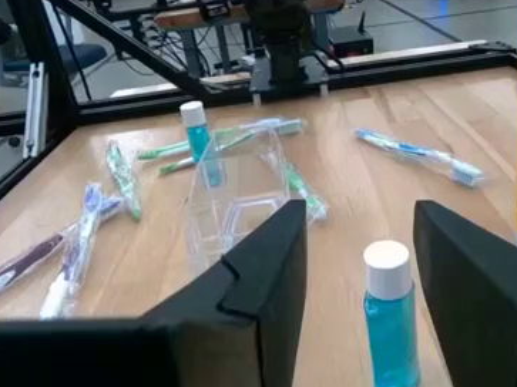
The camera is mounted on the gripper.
<question>Would the white cap at [386, 256] lead if the small teal bottle at [192, 108] and the white cap at [386, 256] got reeled in toward the camera together?</question>
<answer>yes</answer>
<question>Would shifting the white cap at [386, 256] to the right, in the camera's view, reduce its clearance from the small teal bottle at [192, 108]?</question>
<answer>no</answer>
<question>In a left-right mirrored copy of this photo, which side shows the white cap at [386, 256], left or right?</question>
<answer>left</answer>
